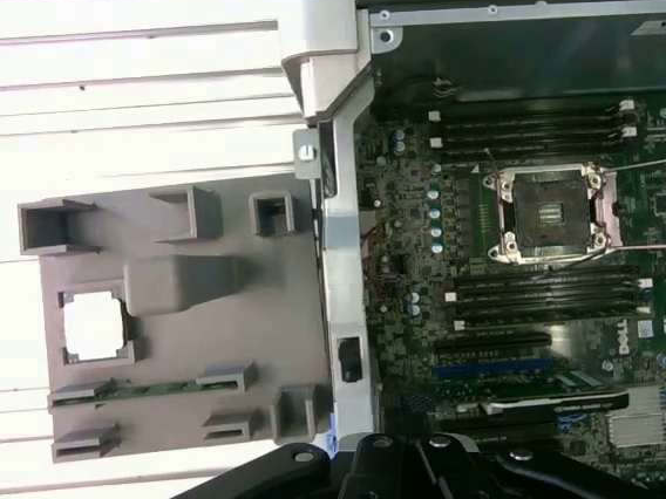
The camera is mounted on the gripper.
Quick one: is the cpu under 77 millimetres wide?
yes
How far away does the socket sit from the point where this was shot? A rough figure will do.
Somewhere near 358 millimetres.
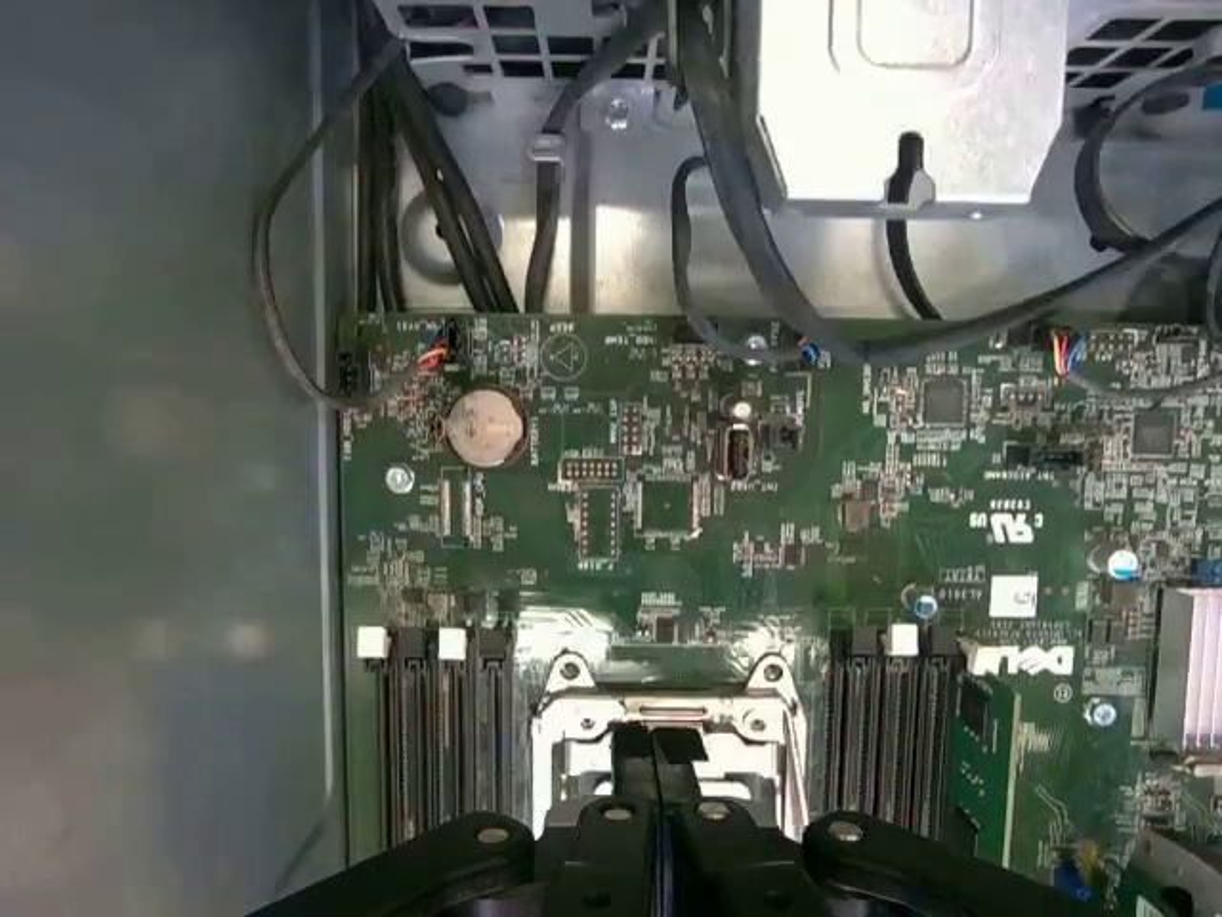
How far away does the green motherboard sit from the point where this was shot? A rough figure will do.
Somewhere near 207 millimetres.
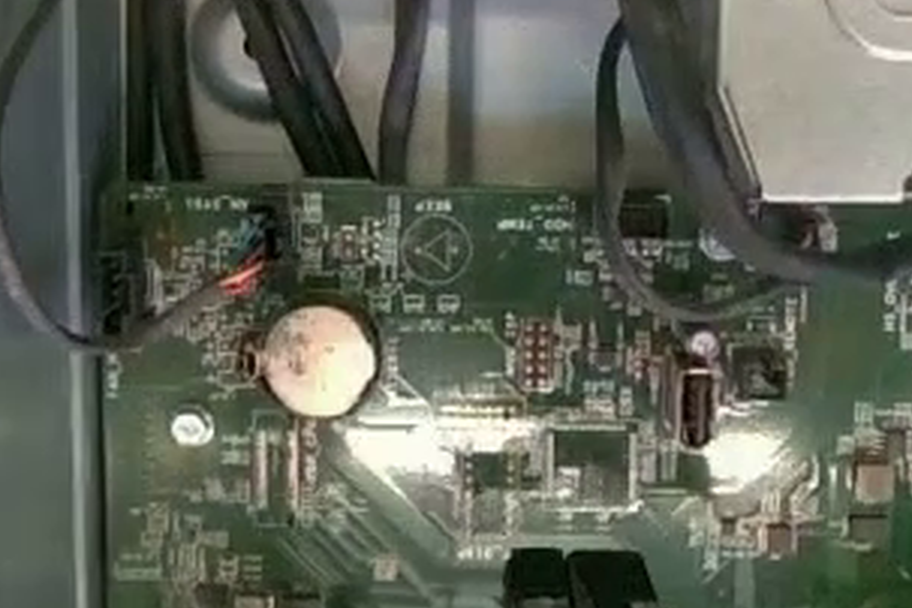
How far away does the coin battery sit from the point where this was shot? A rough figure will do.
Somewhere near 210 millimetres.
